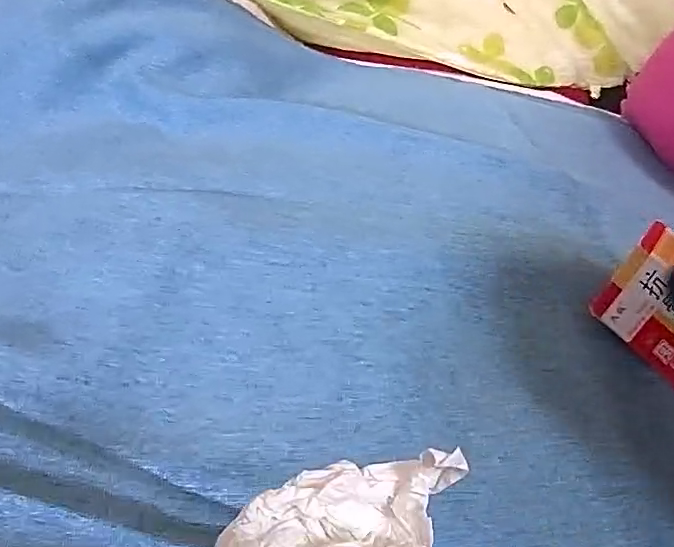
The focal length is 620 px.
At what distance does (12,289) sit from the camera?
0.838ft

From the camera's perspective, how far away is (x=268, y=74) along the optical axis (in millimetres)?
480

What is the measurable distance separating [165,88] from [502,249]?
0.267 metres

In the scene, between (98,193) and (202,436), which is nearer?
(202,436)

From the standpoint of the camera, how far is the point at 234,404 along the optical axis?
22.2 centimetres

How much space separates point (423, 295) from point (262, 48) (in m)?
0.313

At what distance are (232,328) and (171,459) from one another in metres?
0.069

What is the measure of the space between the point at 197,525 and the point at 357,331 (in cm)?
11.2

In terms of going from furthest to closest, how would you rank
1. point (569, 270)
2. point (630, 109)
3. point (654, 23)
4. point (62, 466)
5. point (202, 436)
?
point (654, 23)
point (630, 109)
point (569, 270)
point (202, 436)
point (62, 466)

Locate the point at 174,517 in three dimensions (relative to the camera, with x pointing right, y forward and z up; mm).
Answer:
(-53, 181, -77)

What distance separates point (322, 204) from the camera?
1.113 feet

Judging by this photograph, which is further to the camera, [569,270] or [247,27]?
[247,27]

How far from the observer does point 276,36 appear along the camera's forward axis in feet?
1.733

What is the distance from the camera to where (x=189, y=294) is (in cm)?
26.7

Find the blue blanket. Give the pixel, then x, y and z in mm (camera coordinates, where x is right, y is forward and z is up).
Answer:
(73, 297), at (-117, 256, -7)

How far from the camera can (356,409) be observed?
0.228 meters

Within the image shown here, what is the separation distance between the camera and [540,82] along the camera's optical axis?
2.290 ft

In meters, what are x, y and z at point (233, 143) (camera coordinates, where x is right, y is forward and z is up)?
(-0.065, 0.388, 0.086)
